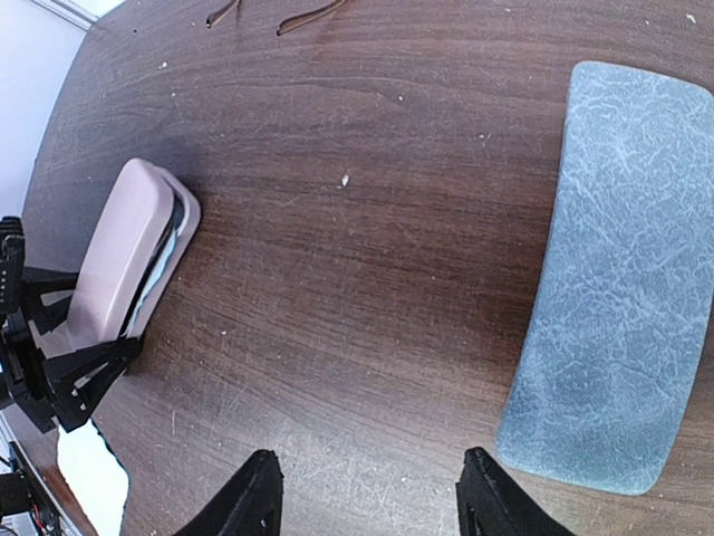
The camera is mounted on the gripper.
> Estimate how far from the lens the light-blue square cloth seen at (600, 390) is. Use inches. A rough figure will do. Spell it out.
four inches
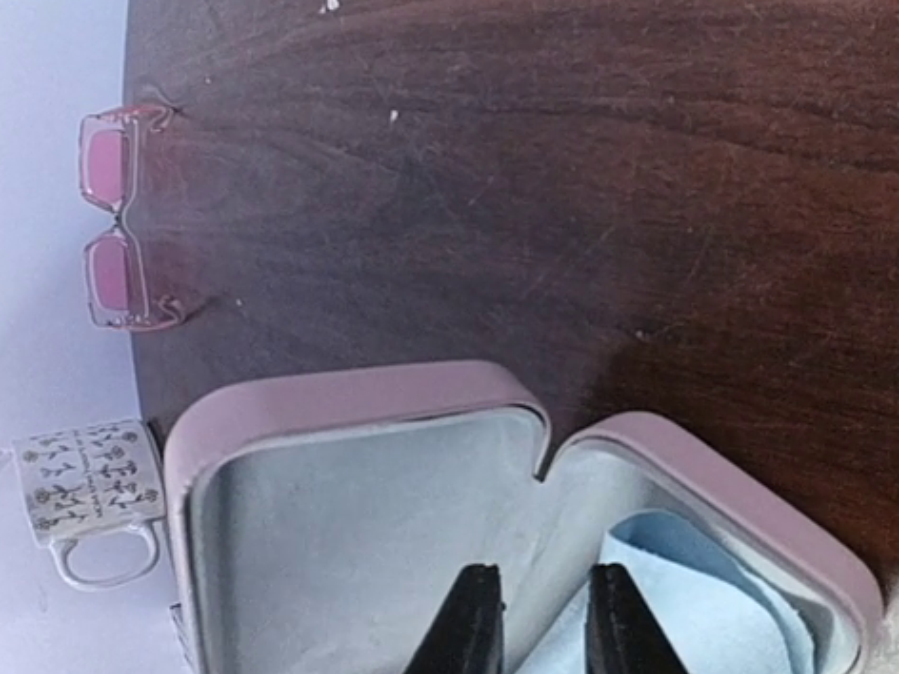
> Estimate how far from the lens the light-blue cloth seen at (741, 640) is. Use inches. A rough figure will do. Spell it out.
four inches
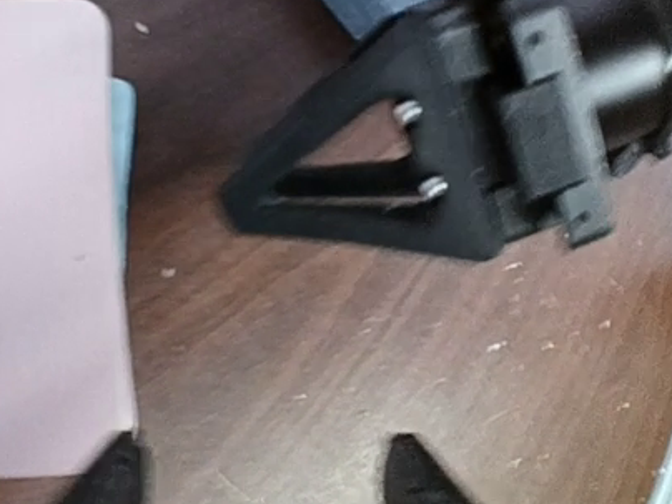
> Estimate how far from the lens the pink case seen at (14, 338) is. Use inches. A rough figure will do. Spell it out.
six inches
